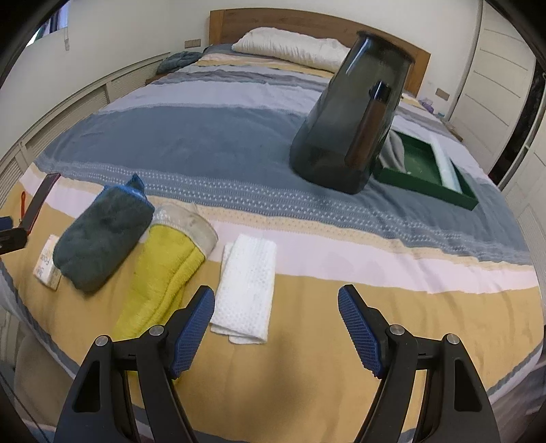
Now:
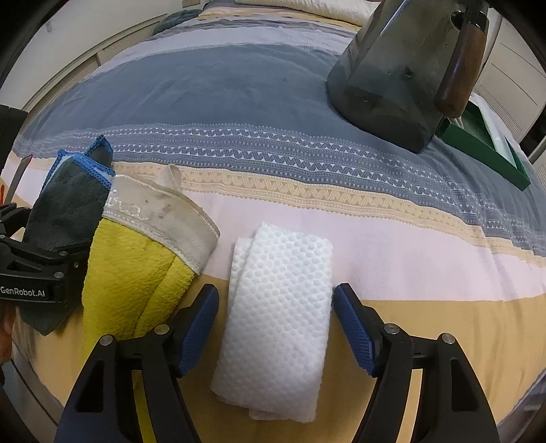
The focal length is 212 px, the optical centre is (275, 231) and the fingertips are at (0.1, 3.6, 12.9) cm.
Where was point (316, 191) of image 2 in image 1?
[272, 220]
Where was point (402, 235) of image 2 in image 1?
[323, 242]
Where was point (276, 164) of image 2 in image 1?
[250, 205]
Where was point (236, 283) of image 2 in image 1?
[225, 263]
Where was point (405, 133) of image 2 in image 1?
[345, 179]
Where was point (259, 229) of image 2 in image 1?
[238, 237]
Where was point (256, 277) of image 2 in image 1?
[235, 260]
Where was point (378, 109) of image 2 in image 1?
[324, 161]
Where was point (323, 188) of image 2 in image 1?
[276, 218]
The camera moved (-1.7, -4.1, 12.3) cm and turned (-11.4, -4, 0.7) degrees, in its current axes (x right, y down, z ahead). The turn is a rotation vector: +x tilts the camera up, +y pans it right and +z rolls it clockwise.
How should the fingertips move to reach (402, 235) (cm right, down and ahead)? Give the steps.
In image 1: (323, 242)
Lens distortion: too large to triangulate
Depth ≈ 14.3 cm
Right of the camera ≈ 9.8 cm
Down from the camera ≈ 0.3 cm
From the fingertips = (right, down, depth) - fingertips = (9.8, 0.3, 14.3) - (0.1, 3.6, 12.9) = (9.7, -3.3, 1.4) cm
Is that point where the fingertips would close? no
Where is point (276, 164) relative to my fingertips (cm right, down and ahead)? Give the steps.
In image 1: (250, 205)
Lens distortion: too large to triangulate
Depth ≈ 16.2 cm
Right of the camera ≈ 0.0 cm
Down from the camera ≈ -5.3 cm
From the fingertips = (right, down, depth) - fingertips = (0.0, -5.3, 16.2) - (0.1, 3.6, 12.9) = (-0.1, -8.9, 3.3) cm
Is that point where the fingertips would close? no
